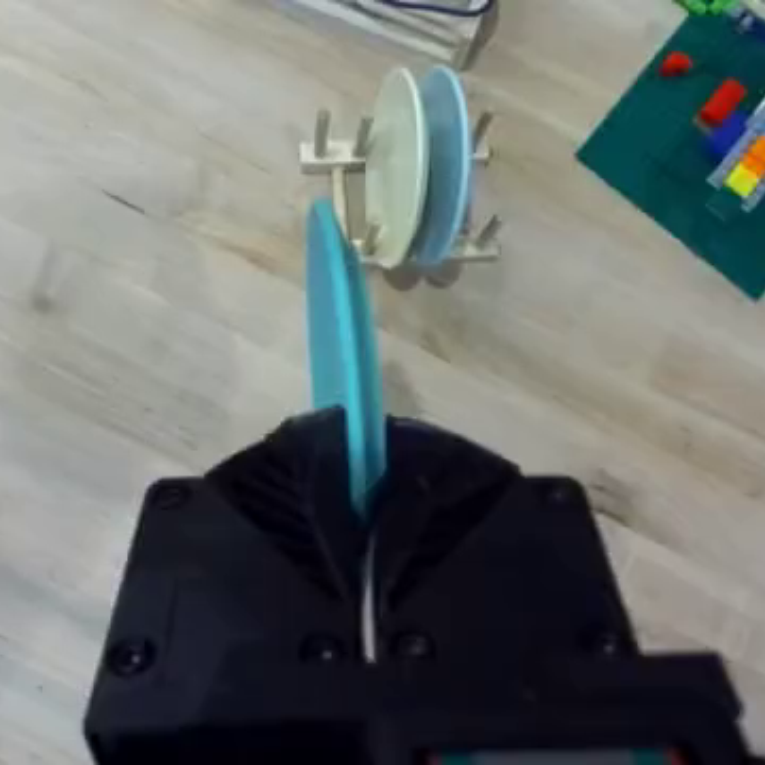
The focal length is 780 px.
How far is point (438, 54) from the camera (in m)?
0.533
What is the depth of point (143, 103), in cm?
52.1
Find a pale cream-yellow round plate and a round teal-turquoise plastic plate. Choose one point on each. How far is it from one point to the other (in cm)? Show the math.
Pale cream-yellow round plate: pixel (398, 139), depth ≈ 44.4 cm
Round teal-turquoise plastic plate: pixel (440, 86), depth ≈ 43.5 cm
Offset across the image ≈ 3.6 cm
Depth offset = 44.4 - 43.5 = 0.9 cm
Distance = √(offset across the image² + depth offset²) = √(3.6² + 0.9²) = 3.7 cm
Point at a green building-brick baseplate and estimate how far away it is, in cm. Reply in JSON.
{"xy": [642, 151], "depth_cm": 54.1}
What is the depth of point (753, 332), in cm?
53.2
